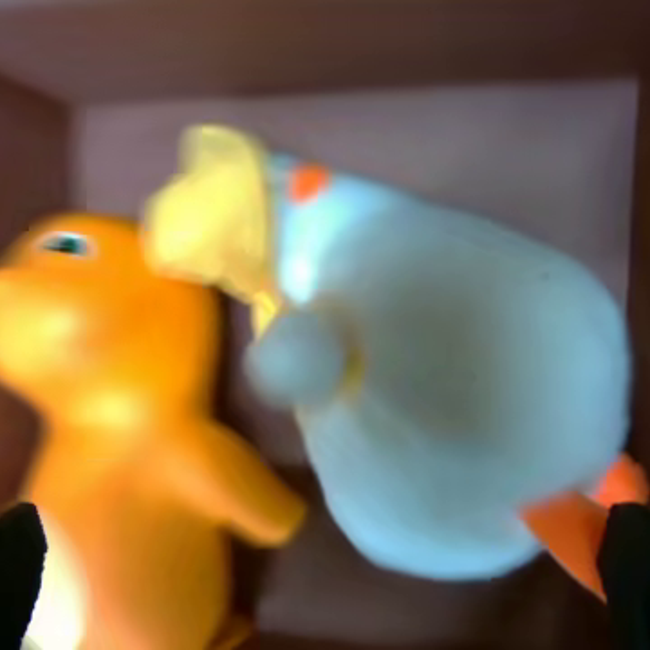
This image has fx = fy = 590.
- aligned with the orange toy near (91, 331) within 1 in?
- No.
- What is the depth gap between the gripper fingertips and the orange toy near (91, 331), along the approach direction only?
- Around 59 mm forward.
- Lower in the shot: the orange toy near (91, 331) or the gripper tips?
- In the shot, the gripper tips appear lower than the orange toy near (91, 331).
